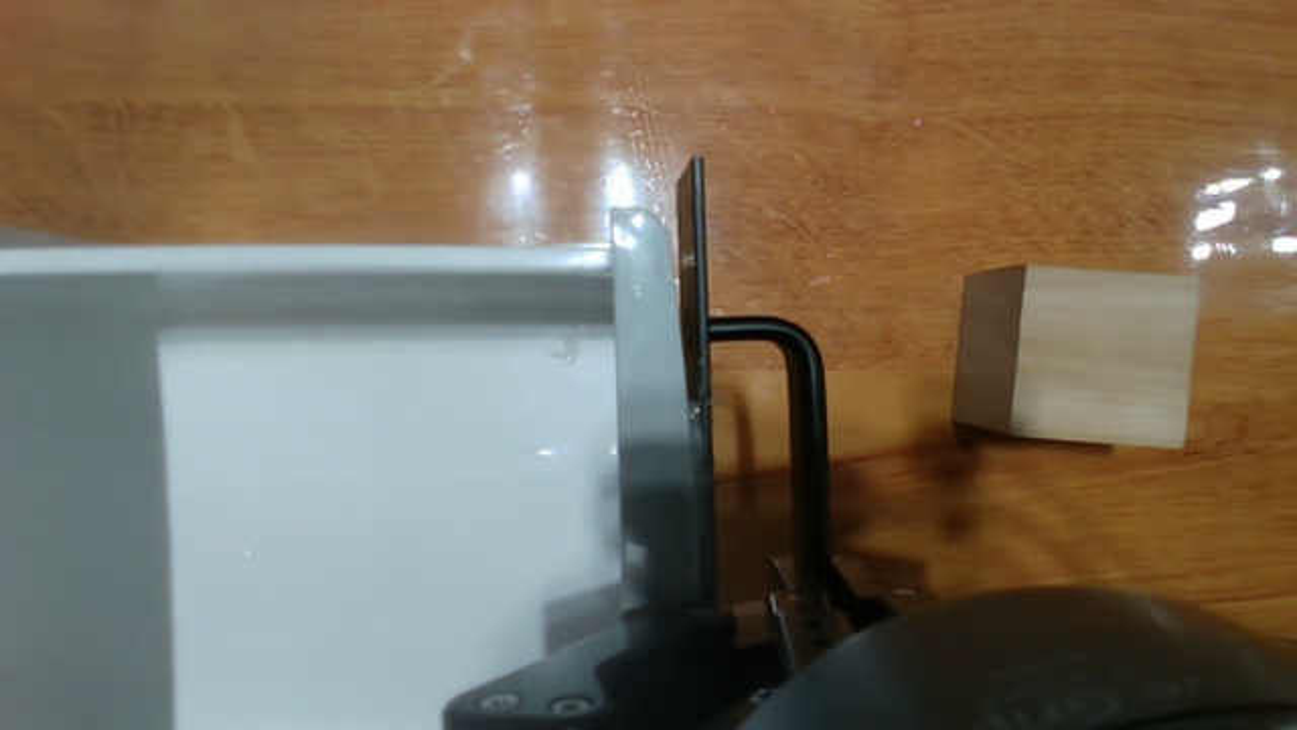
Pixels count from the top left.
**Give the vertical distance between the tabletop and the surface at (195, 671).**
About 0.106 m

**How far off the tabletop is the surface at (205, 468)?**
About 0.107 m

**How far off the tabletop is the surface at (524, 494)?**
About 0.102 m

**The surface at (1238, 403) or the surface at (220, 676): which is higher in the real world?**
The surface at (220, 676)

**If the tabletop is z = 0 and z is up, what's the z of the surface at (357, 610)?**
About 0.104 m

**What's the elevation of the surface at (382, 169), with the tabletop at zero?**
About 0.000 m

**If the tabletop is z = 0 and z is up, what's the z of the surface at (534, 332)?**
About 0.102 m

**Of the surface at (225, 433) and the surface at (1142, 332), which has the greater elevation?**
The surface at (225, 433)

